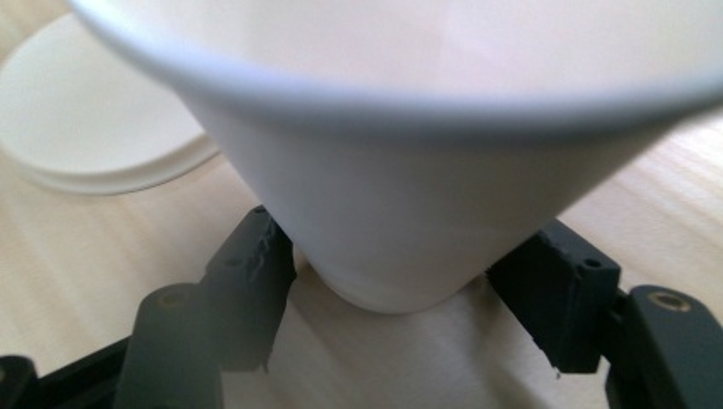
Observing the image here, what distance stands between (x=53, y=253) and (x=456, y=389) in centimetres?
13.0

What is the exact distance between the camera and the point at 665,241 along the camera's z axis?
117 millimetres

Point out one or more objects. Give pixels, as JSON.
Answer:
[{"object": "cup", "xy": [401, 196]}]

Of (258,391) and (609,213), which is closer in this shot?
(258,391)

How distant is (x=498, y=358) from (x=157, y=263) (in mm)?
106

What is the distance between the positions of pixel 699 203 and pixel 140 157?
0.189 m

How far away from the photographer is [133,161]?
4.84 inches

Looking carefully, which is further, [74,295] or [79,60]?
[79,60]

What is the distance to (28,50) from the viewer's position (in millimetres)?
148

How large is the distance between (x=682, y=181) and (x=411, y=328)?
0.109 meters

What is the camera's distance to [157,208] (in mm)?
124

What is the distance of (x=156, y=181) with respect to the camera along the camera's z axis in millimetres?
127

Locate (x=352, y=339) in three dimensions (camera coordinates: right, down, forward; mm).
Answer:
(-2, 39, 105)

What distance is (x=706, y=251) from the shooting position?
116 mm

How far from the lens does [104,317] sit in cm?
10.8

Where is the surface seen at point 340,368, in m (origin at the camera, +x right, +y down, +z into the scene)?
(-0.006, 0.045, 0.101)

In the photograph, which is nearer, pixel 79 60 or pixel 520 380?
pixel 520 380

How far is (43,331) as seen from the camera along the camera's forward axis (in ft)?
0.350
